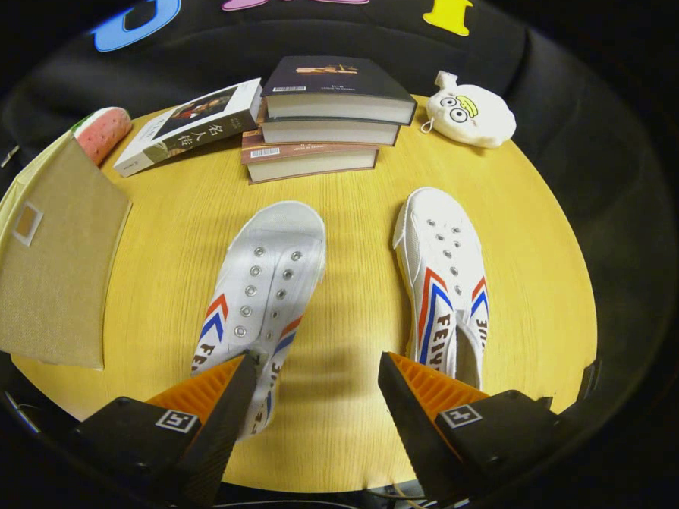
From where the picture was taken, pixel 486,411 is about 63 millimeters away.
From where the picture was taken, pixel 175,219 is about 271 millimeters away.
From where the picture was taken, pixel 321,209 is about 283 millimeters away.
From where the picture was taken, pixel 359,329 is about 222 millimeters away.
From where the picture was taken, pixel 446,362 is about 157 millimeters away.
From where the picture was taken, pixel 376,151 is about 295 millimeters away.
